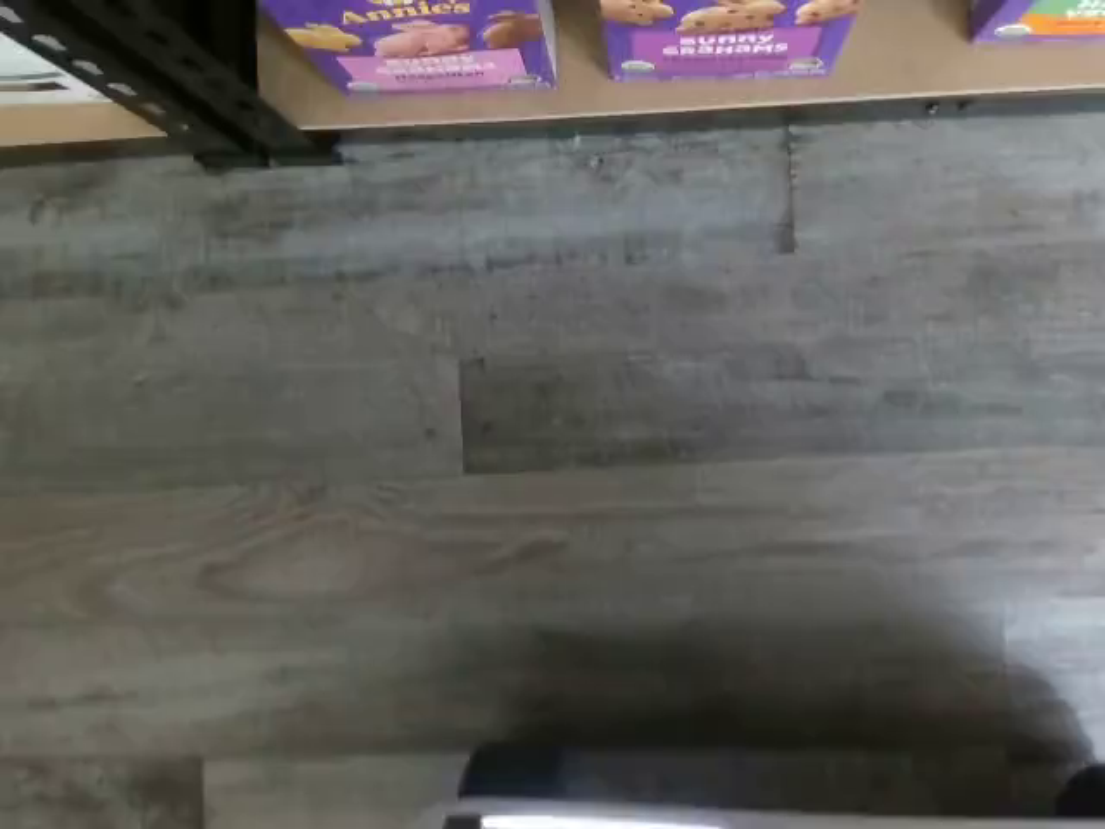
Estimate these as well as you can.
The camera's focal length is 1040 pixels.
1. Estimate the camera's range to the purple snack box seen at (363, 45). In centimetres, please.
57.8 centimeters
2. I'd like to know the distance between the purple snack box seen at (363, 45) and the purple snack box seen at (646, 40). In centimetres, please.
15.9 centimeters
